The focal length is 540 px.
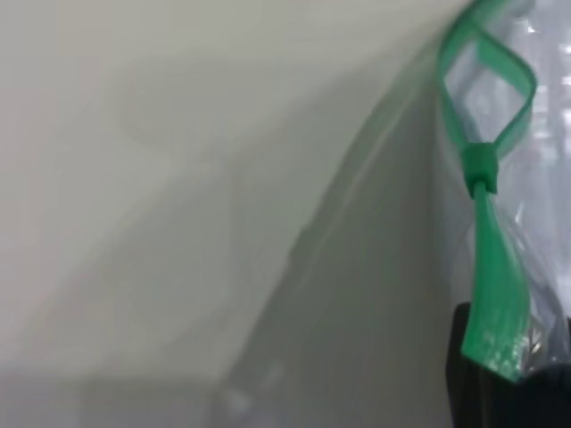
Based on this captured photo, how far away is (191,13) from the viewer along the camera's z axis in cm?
19.7

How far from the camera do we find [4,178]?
0.15 m
